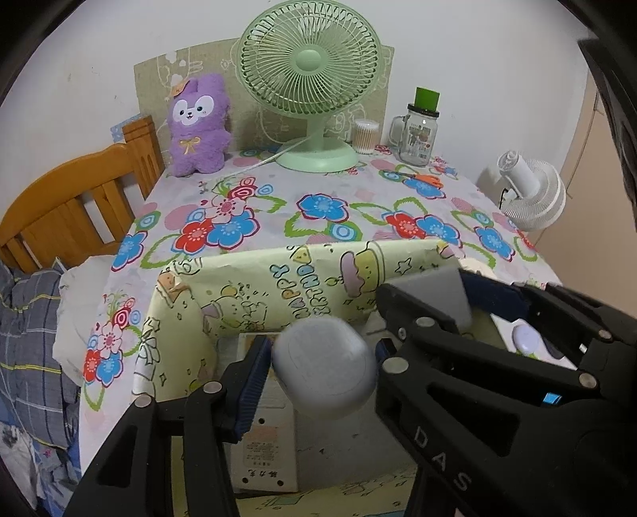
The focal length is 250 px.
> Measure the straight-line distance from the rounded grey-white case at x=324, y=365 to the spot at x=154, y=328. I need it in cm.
My estimate is 9.0 cm.
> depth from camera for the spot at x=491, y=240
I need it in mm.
325 mm.
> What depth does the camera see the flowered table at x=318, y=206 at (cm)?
It's roughly 34.3 cm from the lens.
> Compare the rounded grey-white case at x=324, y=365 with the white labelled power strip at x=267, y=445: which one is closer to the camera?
The rounded grey-white case is closest.
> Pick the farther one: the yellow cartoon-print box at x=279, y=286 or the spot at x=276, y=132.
The spot at x=276, y=132 lies farther out.
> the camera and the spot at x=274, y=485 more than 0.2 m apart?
No.
